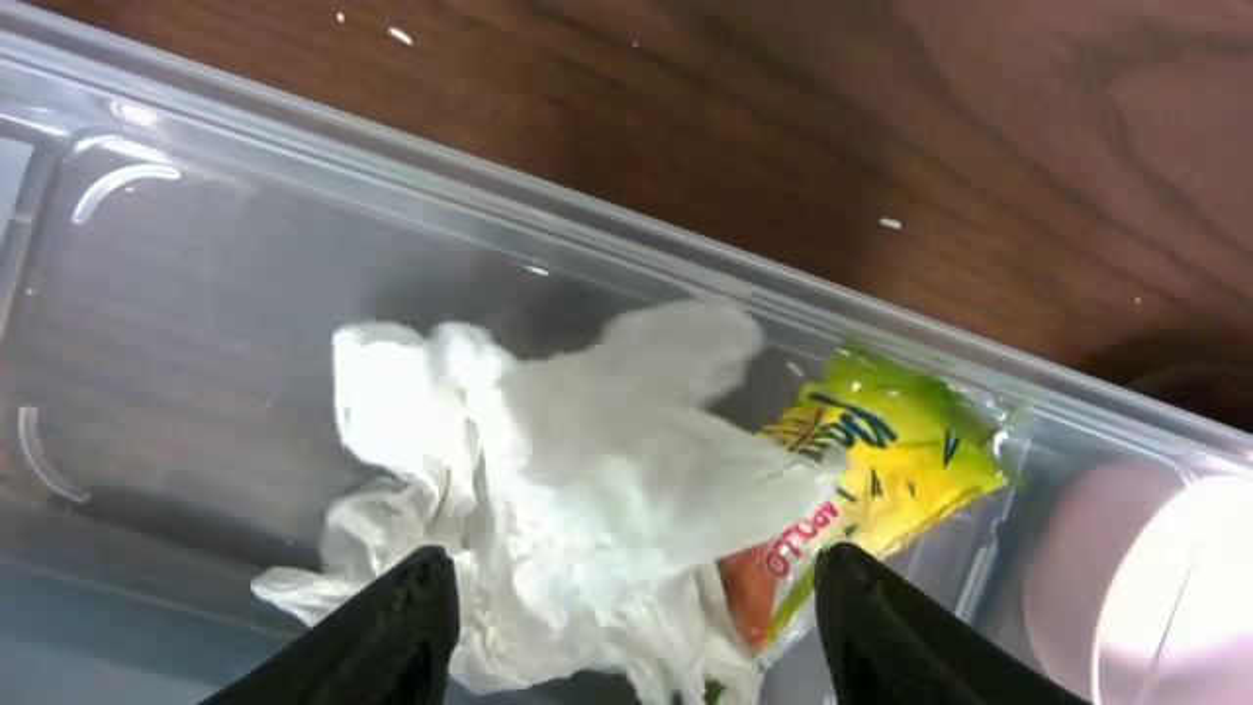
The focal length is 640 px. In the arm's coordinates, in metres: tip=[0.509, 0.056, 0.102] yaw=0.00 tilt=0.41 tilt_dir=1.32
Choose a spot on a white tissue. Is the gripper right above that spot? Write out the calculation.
White tissue: at (584, 488)
Where the gripper would land: (602, 484)
Error right in the image ≈ -0.004 m
Error up in the image ≈ -0.001 m
Image right, in the arm's axes = (cos(yaw), sin(yaw)) = (cos(0.00), sin(0.00)) = (1.000, 0.000)
Image up, in the arm's axes = (-sin(yaw), cos(yaw)) = (0.000, 1.000)
Move = error right * image right + error up * image up = -0.004 * (1.000, 0.000) + (-0.001) * (0.000, 1.000) = (-0.004, -0.001) m
Goal = tip + move = (0.509, 0.056) + (-0.004, -0.001) = (0.505, 0.055) m
Distance to move = sqrt((-0.004)^2 + (-0.001)^2) = 0.004 m
Lined up (within 0.02 m)? 0.004 < 0.02, so yes
